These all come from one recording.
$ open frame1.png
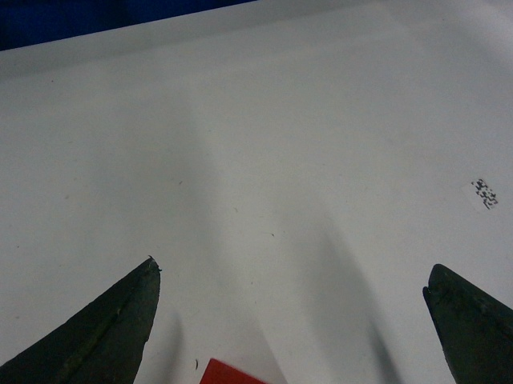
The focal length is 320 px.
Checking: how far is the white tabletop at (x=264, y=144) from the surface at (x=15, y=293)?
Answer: About 14.8 cm.
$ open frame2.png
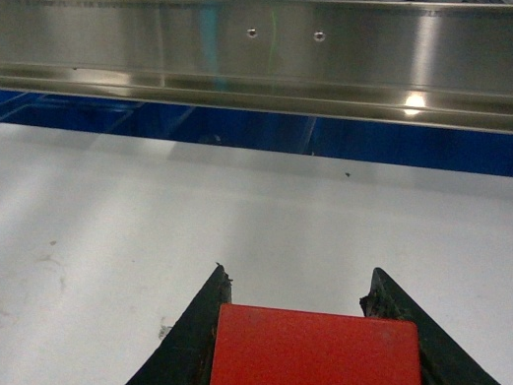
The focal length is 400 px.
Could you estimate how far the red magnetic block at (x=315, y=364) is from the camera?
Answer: About 6.5 cm.
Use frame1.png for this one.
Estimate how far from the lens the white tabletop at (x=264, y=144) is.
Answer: About 19.5 cm.
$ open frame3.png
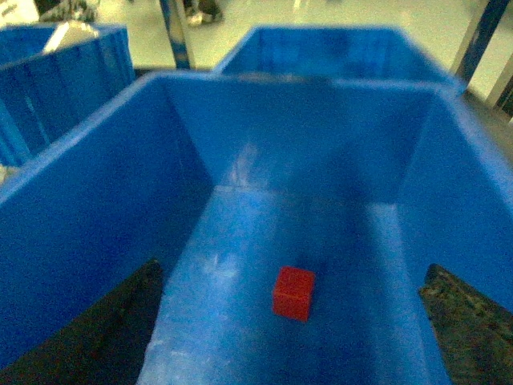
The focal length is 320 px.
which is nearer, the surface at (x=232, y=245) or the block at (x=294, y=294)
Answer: The block at (x=294, y=294).
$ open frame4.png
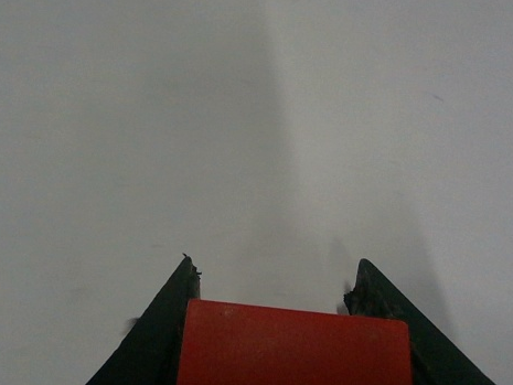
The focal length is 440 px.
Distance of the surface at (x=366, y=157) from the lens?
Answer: About 13.2 cm.
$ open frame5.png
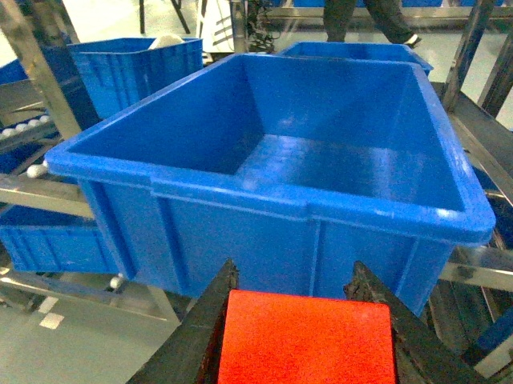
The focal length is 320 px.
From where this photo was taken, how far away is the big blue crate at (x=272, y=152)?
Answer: About 65.5 cm.
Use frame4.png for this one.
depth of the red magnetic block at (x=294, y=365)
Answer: About 6.8 cm.
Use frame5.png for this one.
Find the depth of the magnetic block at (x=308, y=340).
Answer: About 6.4 cm.
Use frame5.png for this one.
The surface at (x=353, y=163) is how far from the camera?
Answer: About 61.6 cm.
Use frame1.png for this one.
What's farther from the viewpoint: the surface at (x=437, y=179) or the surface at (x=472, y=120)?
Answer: The surface at (x=472, y=120).
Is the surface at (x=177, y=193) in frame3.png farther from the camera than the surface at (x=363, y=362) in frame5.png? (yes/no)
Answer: Yes.
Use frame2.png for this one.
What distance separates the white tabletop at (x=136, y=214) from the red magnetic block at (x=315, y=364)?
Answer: About 37.2 cm.
